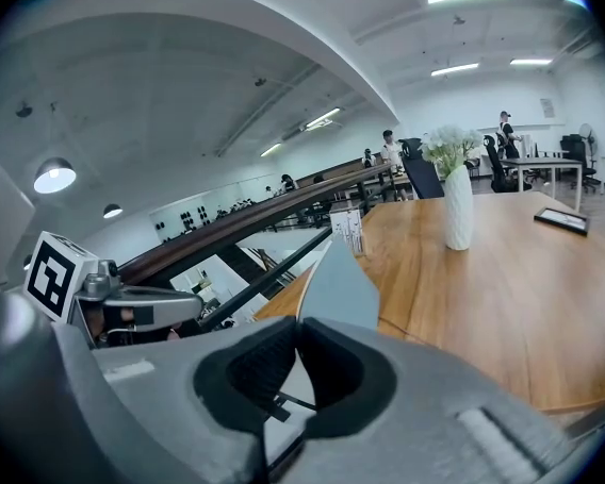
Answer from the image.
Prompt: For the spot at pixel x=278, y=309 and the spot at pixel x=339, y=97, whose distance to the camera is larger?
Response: the spot at pixel x=339, y=97

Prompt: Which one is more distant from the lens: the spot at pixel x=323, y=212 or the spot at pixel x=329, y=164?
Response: the spot at pixel x=329, y=164

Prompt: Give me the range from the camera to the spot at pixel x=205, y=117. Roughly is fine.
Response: 292 cm

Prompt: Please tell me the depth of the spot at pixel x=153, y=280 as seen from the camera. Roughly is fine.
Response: 28 cm

